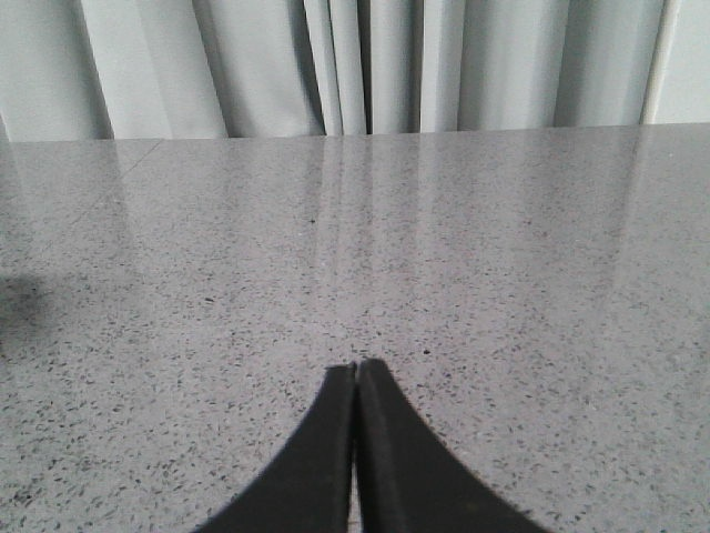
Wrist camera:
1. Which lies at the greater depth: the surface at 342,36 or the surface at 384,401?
The surface at 342,36
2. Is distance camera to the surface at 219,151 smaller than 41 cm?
No
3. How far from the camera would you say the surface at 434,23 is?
Around 58.9 cm
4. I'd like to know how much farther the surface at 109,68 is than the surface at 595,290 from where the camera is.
Around 28.3 cm
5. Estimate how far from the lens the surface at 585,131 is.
Around 62.5 cm
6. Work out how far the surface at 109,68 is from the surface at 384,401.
Around 61.7 cm
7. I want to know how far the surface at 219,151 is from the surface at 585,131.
Around 41.1 cm
